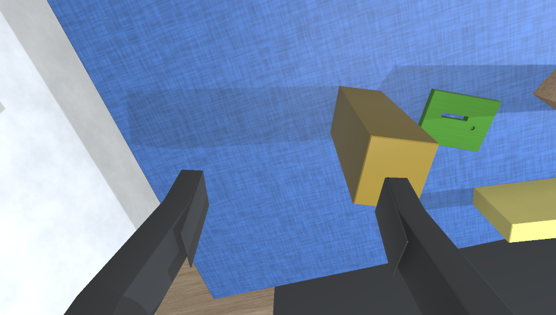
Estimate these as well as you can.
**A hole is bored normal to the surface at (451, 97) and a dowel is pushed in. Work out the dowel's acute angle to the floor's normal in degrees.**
1°

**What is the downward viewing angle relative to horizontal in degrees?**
65°

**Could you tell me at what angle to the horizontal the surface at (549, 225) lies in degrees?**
0°

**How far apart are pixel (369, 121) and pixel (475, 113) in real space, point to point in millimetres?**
192 mm

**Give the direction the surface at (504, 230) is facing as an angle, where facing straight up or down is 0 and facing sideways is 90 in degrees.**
90°

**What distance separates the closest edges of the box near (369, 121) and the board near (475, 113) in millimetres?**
53 mm

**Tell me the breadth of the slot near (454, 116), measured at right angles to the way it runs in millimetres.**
6 mm

